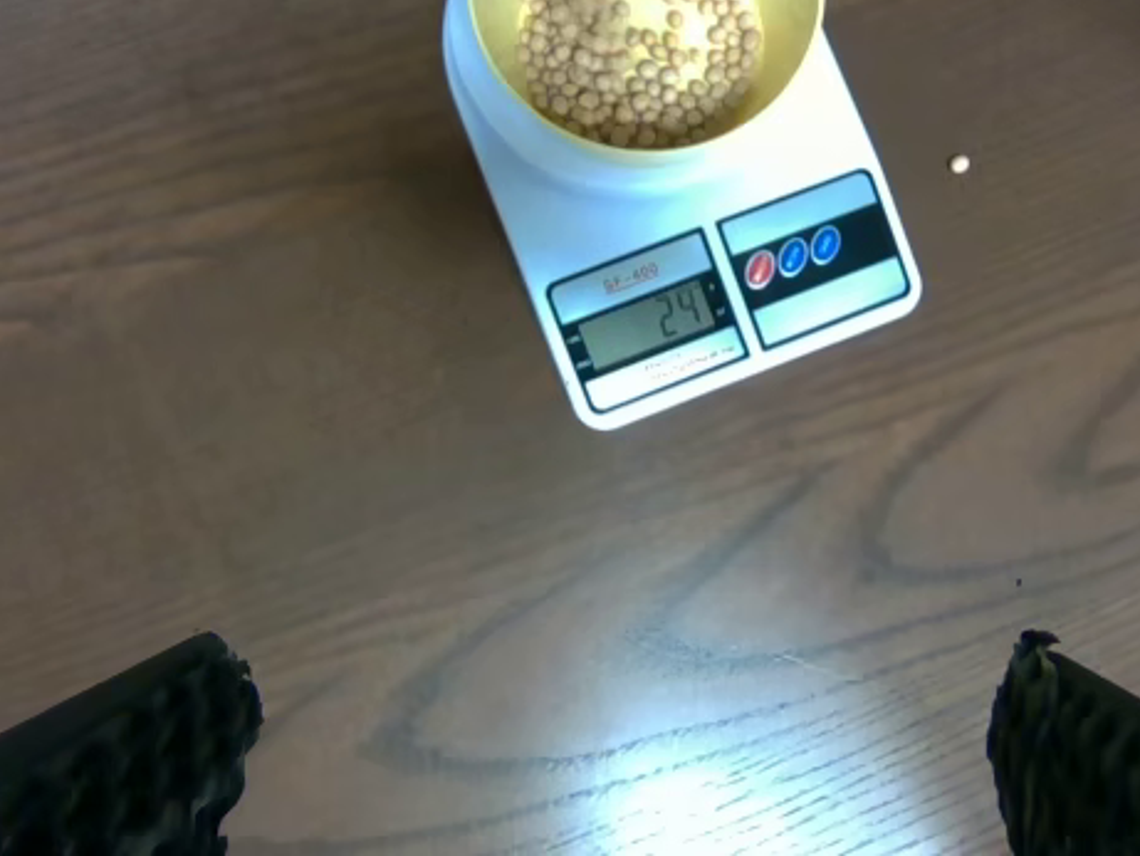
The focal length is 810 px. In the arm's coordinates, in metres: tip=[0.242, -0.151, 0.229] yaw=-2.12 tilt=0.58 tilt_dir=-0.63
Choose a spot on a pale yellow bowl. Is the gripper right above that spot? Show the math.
Pale yellow bowl: pixel (787, 16)
Going straight down, the gripper lands at: (600, 562)
Error right in the image ≈ 0.064 m
Error up in the image ≈ 0.198 m
Image right, in the arm's axes = (cos(yaw), sin(yaw)) = (cos(-2.12), sin(-2.12)) = (-0.522, -0.853)
Image up, in the arm's axes = (-sin(yaw), cos(yaw)) = (0.853, -0.522)
Move = error right × image right + error up × image up = 0.064 × (-0.522, -0.853) + 0.198 × (0.853, -0.522) = (0.135, -0.158) m
Target = tip + move = (0.242, -0.151) + (0.135, -0.158) = (0.377, -0.309) m
Length of the move = √(0.135² + (-0.158)²) = 0.208 m
Lined up (within 0.02 m)? 0.208 ≥ 0.02, so no
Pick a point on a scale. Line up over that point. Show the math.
Scale: pixel (715, 263)
Going straight down, the gripper lands at: (600, 562)
Error right in the image ≈ 0.044 m
Error up in the image ≈ 0.120 m
Image right, in the arm's axes = (cos(yaw), sin(yaw)) = (cos(-2.12), sin(-2.12)) = (-0.522, -0.853)
Image up, in the arm's axes = (-sin(yaw), cos(yaw)) = (0.853, -0.522)
Move = error right × image right + error up × image up = 0.044 × (-0.522, -0.853) + 0.120 × (0.853, -0.522) = (0.079, -0.100) m
Target = tip + move = (0.242, -0.151) + (0.079, -0.100) = (0.321, -0.251) m
Length of the move = √(0.079² + (-0.100)²) = 0.127 m
Lined up to begin with (within 0.02 m)? 0.127 ≥ 0.02, so no
